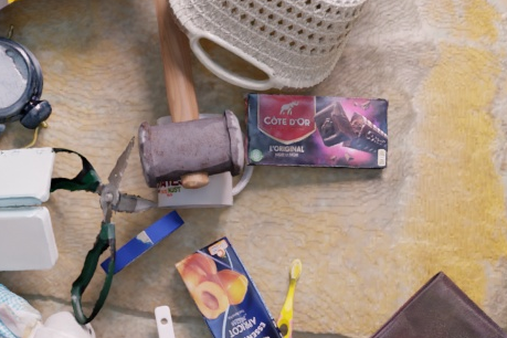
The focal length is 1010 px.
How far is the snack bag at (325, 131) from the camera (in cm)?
104.2
